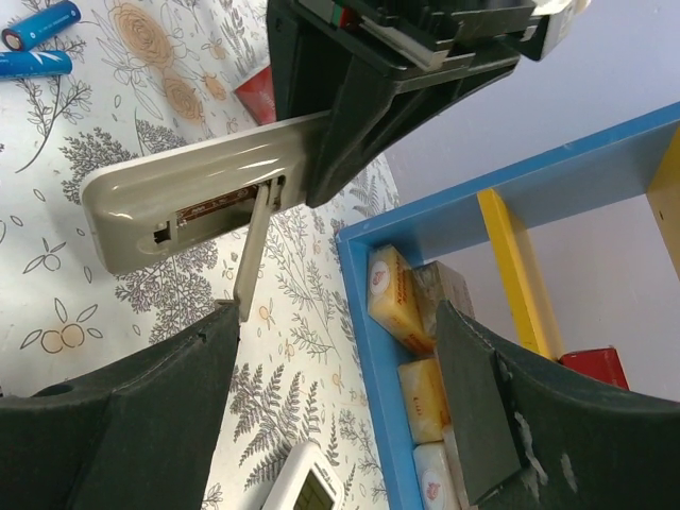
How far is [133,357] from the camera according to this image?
94 mm

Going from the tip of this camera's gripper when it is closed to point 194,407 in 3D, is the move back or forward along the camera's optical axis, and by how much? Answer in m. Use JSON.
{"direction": "back", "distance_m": 0.044}

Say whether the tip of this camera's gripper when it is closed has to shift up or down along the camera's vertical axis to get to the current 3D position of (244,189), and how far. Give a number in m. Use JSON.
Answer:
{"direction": "up", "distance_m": 0.048}

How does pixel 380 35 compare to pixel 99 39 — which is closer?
pixel 380 35

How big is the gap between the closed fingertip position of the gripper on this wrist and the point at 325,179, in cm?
7.0

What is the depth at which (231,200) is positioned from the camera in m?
0.172

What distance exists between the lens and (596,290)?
538 mm

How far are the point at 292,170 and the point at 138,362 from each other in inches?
4.53

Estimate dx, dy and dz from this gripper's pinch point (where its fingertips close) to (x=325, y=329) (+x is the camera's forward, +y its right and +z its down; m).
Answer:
(0.180, -0.010, 0.036)

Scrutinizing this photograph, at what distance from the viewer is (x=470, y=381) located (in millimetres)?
110

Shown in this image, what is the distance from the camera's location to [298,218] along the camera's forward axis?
34.1cm

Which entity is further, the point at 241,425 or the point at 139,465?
the point at 241,425

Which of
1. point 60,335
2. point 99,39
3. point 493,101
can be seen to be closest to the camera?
point 60,335

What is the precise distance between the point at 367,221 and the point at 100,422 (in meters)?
0.320

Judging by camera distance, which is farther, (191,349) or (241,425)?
(241,425)

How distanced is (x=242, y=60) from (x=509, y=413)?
34.1 centimetres

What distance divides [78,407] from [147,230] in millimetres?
98

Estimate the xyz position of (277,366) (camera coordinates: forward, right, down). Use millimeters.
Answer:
(270, -41, 69)

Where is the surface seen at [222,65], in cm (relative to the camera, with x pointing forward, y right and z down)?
(31.3, -8.9, -14.7)

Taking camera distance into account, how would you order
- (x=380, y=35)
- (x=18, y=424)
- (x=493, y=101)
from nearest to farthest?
(x=18, y=424), (x=380, y=35), (x=493, y=101)

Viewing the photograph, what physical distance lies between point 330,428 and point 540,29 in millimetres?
278

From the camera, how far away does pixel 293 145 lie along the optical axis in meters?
0.180

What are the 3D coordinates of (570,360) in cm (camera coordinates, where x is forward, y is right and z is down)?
(33.7, 18.7, 8.2)

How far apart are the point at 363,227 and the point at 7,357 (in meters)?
0.272

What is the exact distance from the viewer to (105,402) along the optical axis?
0.217 feet

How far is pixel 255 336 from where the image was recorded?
0.260 meters

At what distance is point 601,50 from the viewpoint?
0.477m
